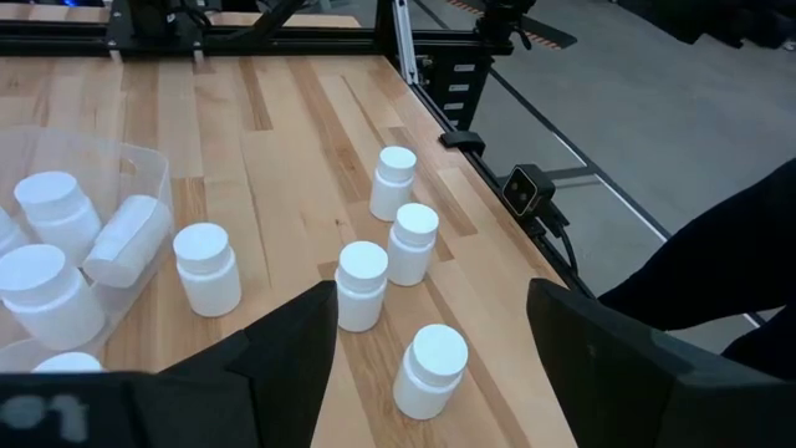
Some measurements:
- Is the gripper currently to the right of the loose bottles seen at column 362, row 285, so that it must move left? Reply YES or NO.
- YES
- Forward gap along the approach axis between gripper tips and the loose bottles seen at column 362, row 285?
- The axial distance from the jaws to the loose bottles seen at column 362, row 285 is 16.1 cm.
